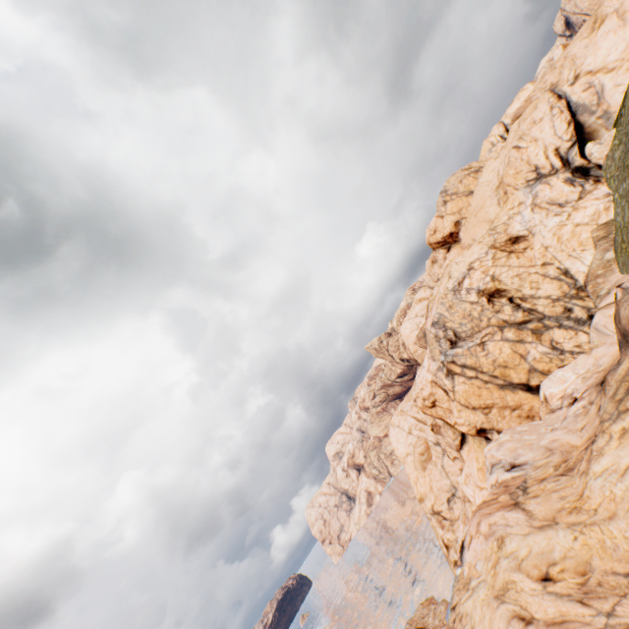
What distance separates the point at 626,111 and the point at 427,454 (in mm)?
50919

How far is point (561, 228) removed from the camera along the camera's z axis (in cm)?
2852

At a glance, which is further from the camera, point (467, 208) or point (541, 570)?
point (467, 208)

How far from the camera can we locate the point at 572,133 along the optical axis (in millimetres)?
28656

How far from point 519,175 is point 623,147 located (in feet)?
32.7

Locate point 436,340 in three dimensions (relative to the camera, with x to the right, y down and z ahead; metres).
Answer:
(13.78, 2.93, 35.41)

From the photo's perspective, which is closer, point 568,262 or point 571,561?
point 571,561

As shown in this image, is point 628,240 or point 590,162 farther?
point 590,162

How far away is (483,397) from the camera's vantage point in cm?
3241

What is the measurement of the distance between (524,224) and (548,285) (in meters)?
7.25

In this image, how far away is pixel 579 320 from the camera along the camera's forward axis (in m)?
26.6

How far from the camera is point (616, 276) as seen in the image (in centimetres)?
2125

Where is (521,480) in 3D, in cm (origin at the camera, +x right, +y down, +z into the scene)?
(1028, 823, 1562)

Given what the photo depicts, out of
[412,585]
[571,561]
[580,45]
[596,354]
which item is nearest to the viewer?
[571,561]

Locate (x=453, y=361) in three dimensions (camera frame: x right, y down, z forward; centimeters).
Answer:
(1456, 489, 3294)

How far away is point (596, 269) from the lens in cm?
2350

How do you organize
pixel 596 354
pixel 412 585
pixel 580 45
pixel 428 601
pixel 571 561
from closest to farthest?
pixel 571 561 < pixel 596 354 < pixel 580 45 < pixel 428 601 < pixel 412 585

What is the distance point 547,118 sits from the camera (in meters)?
29.8

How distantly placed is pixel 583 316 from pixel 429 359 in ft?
50.6

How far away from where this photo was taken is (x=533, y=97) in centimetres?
3203

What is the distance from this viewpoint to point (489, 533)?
1345 cm

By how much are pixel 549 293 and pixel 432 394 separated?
653 inches

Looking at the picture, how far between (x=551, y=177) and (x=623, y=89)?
293 inches
